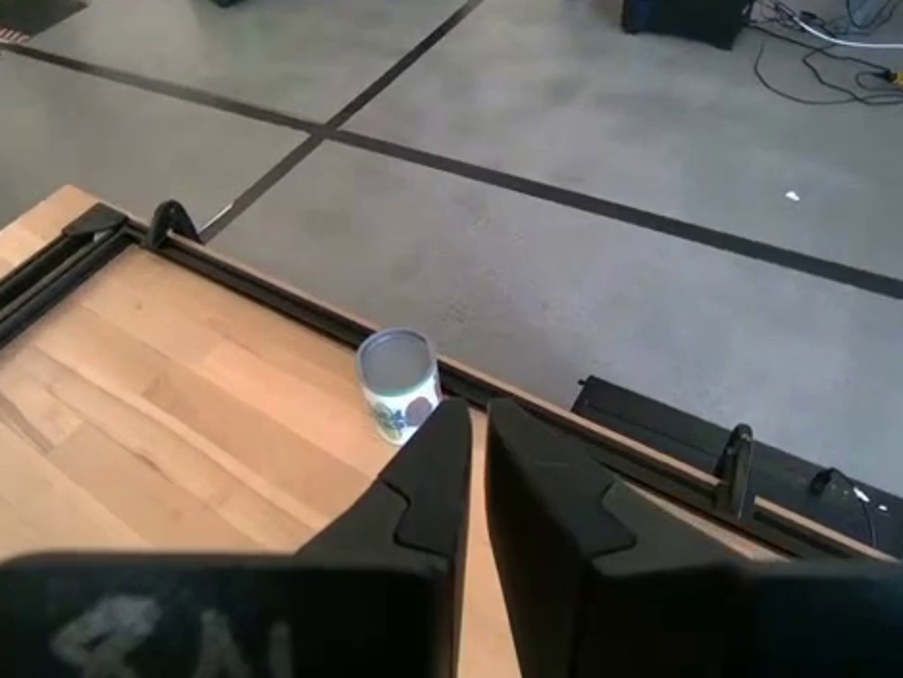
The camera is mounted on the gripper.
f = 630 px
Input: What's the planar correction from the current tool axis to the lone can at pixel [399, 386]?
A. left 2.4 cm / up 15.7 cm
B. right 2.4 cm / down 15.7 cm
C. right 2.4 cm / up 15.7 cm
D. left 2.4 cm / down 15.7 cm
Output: D
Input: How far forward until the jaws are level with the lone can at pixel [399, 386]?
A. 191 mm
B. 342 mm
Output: B
